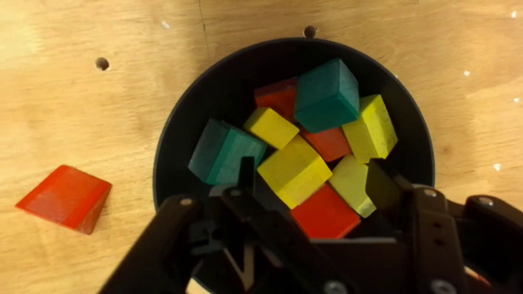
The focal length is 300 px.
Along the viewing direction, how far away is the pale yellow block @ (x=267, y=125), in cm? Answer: About 19.8 cm
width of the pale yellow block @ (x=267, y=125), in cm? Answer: About 2.0 cm
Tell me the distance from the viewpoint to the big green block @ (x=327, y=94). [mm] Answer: About 170 mm
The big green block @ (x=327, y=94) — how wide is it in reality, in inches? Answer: About 1.7 in
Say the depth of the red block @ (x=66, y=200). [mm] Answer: About 208 mm
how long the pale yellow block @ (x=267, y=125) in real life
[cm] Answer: About 3.1 cm
